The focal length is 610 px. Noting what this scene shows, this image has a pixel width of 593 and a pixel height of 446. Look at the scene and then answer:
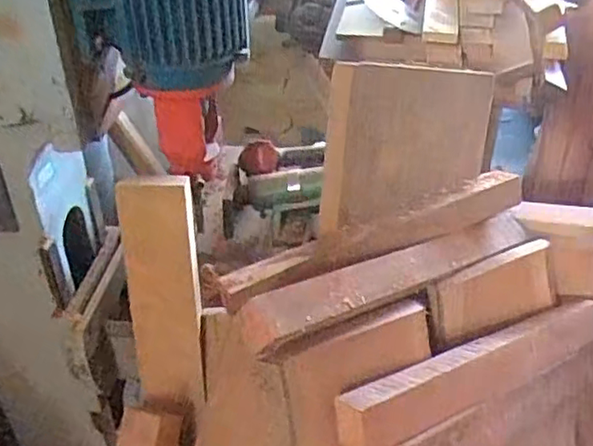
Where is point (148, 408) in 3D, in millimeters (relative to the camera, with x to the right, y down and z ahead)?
(-192, 241, 795)

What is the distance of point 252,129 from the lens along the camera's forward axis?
2680 millimetres

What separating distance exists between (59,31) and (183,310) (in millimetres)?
359

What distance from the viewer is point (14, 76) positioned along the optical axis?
0.687 meters

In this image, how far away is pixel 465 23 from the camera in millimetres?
1290

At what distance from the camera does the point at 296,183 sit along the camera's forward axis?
96.5cm

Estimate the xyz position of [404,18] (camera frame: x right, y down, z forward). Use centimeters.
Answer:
(24.4, -46.4, 138.9)

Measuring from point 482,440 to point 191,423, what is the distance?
14.41 inches

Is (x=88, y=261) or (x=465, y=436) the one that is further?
(x=88, y=261)

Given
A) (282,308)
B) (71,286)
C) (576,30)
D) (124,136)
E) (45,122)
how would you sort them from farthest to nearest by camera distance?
(124,136), (576,30), (71,286), (45,122), (282,308)

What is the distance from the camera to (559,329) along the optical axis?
76.4cm

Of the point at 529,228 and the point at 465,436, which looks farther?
the point at 529,228

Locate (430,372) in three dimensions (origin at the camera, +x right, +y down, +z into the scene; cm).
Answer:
(14.2, 15.8, 64.7)

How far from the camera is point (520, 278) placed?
77.3cm

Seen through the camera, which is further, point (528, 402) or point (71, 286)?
point (71, 286)

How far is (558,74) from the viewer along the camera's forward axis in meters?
1.064

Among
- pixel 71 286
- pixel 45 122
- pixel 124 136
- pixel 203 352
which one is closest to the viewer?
pixel 45 122

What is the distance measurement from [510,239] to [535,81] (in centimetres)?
47.9

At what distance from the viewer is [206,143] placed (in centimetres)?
81.9

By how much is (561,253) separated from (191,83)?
0.541 m

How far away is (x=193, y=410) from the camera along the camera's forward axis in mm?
802

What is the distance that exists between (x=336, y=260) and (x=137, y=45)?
0.336m

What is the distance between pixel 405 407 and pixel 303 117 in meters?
2.089
